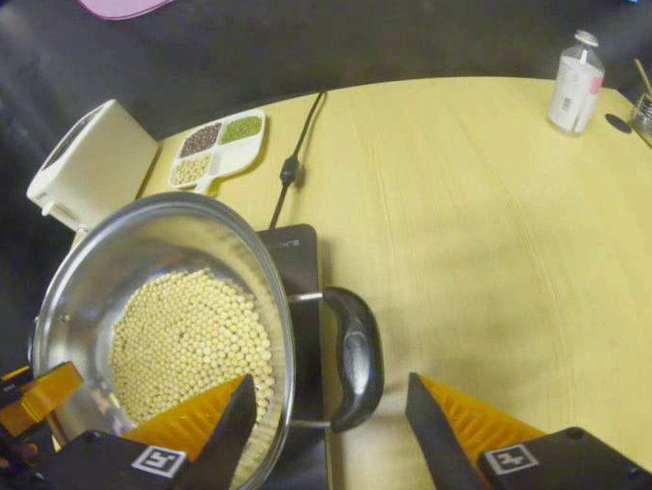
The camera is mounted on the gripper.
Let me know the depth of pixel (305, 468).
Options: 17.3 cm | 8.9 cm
17.3 cm
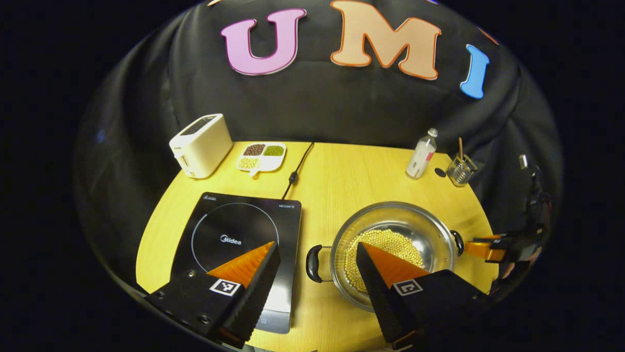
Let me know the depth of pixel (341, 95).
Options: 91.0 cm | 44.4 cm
44.4 cm
